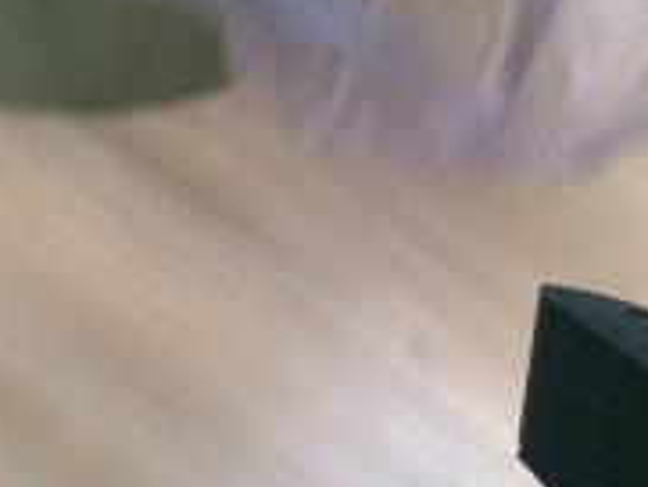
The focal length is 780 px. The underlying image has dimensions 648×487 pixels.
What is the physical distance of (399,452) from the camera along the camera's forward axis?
0.157 metres

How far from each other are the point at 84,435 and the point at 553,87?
163 mm

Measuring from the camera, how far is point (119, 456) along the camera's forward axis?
0.138 m

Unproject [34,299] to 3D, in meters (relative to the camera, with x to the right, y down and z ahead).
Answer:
(-0.058, 0.011, 0.149)

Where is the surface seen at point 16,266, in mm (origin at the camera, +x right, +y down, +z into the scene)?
(-63, 5, 151)

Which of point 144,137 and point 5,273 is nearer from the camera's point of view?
point 5,273

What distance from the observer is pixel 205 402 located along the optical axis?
15.0 centimetres

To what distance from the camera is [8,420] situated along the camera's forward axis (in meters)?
0.134

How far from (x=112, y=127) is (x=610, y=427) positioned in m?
0.130

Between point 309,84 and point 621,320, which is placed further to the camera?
point 309,84

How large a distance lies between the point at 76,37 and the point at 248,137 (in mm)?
49

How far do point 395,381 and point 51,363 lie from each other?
0.070 m

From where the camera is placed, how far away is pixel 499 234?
0.197 metres

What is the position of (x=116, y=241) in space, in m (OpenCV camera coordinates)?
(-0.045, 0.000, 0.163)

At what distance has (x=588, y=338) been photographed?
0.091 m

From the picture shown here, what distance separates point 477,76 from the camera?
22.7cm

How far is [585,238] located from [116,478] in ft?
0.424

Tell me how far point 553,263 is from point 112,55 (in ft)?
0.373

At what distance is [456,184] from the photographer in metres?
0.202

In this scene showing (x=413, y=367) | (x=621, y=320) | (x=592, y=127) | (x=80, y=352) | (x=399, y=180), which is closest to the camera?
(x=621, y=320)

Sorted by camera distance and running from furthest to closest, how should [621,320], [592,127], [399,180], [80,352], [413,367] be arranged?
[592,127]
[399,180]
[413,367]
[80,352]
[621,320]

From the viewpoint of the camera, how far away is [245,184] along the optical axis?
0.597 ft

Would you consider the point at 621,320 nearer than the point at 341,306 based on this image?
Yes
